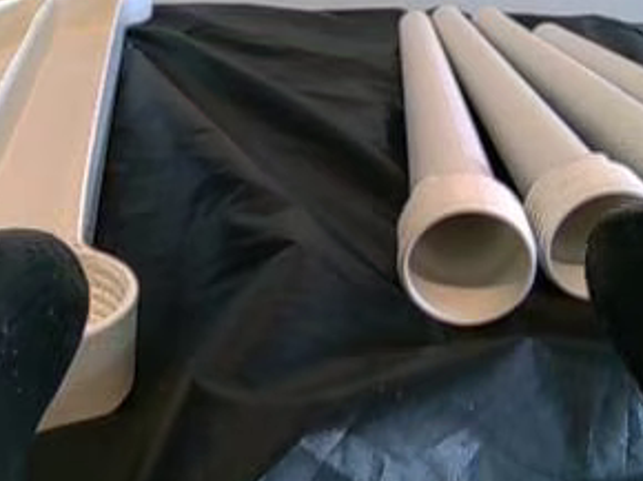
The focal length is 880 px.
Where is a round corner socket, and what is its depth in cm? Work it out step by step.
Location: (484, 233)
Edge pixels: (466, 176), (466, 324)
Apparent size = 324 - 176 = 148 px
Physical size: about 5.4 cm
Distance from the camera = focal length * physical size / apparent size = 880 * 5.4 / 148 = 32.1 cm
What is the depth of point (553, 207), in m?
0.32
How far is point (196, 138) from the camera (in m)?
0.45
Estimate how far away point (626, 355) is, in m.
0.09
